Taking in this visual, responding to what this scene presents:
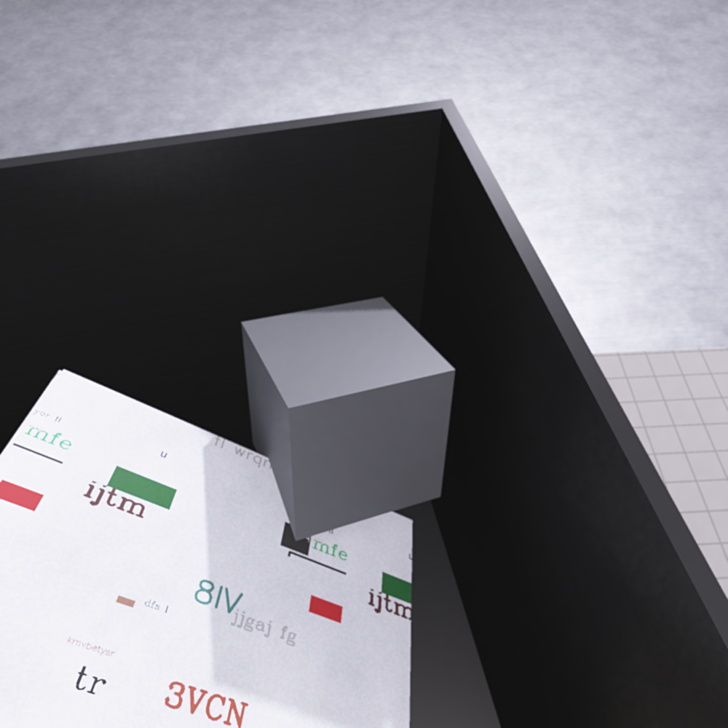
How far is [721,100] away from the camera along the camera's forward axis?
1.719 metres

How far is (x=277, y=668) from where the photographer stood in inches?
6.07

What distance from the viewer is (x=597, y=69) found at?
1.815 meters

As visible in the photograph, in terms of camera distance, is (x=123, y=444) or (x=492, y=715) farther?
(x=492, y=715)

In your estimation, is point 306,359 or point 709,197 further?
point 709,197

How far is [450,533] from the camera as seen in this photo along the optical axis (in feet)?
1.069

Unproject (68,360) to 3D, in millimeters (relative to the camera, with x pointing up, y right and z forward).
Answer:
(1, -127, 272)

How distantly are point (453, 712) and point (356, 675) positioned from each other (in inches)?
6.50

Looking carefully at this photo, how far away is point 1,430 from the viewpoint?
0.983 feet

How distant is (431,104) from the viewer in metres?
0.215

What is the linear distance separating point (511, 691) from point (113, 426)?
0.199 meters

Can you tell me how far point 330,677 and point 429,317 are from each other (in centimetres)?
16.5

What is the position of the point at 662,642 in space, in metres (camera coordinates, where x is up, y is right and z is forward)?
(-0.060, 0.064, 0.135)

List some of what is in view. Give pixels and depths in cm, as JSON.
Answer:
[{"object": "block", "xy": [347, 412], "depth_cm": 16.5}]

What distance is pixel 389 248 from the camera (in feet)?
0.857

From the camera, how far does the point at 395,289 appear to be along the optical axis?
28.2cm

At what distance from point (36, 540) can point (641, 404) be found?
365mm

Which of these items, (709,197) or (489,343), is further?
(709,197)
